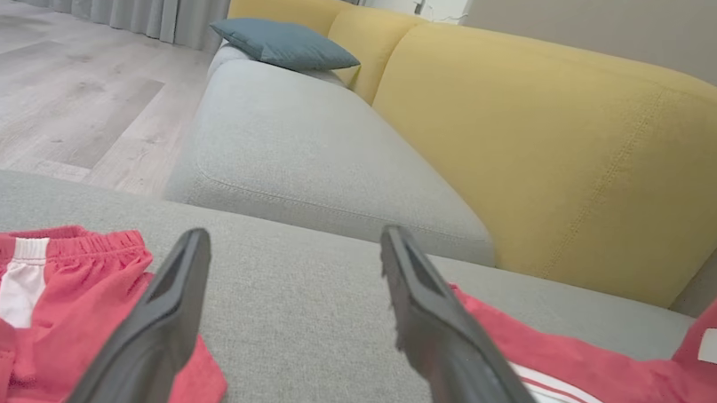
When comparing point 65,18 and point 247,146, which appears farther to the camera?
point 65,18

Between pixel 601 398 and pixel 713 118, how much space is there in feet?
1.812

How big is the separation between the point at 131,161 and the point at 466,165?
96.8 centimetres

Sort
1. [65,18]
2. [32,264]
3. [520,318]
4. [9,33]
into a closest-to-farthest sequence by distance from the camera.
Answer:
[32,264] < [520,318] < [9,33] < [65,18]

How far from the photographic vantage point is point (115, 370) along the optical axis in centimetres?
6.1

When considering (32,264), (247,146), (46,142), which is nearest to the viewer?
(32,264)

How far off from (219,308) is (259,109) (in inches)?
26.51

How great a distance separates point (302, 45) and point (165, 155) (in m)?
0.699

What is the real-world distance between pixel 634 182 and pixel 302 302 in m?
0.576

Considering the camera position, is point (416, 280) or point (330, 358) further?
point (330, 358)

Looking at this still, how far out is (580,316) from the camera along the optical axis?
1.676 ft

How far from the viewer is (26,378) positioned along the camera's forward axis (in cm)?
16.8

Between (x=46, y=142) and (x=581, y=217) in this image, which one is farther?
(x=46, y=142)

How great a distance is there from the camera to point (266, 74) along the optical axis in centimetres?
130.7

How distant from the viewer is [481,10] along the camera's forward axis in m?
1.773

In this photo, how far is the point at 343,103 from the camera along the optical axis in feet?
4.250

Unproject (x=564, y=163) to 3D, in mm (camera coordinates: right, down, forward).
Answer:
(327, -61, 748)

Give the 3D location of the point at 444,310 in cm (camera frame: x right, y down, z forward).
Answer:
(1.5, 1.9, 8.0)

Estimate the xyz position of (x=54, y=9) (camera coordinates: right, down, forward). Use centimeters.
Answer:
(-235.3, -151.2, 302.6)

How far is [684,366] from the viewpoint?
381 mm

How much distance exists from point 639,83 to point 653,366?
47.9 centimetres

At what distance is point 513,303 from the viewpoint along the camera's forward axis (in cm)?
47.8

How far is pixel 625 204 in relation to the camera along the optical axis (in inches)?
27.74
